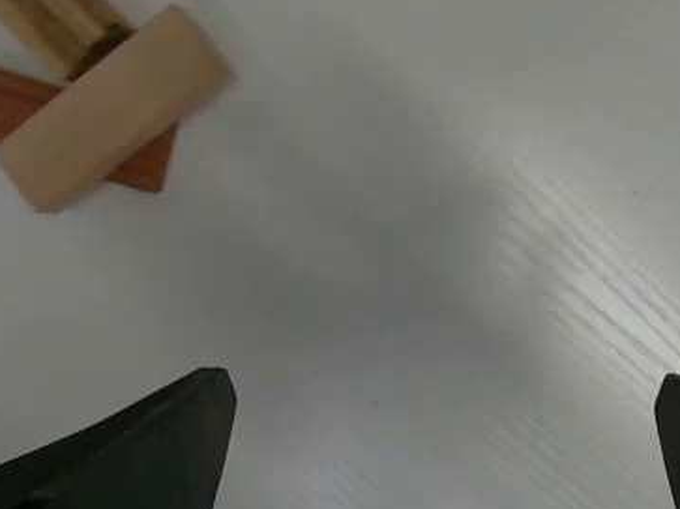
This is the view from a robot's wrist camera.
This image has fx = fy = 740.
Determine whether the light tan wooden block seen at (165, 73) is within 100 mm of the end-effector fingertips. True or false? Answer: false
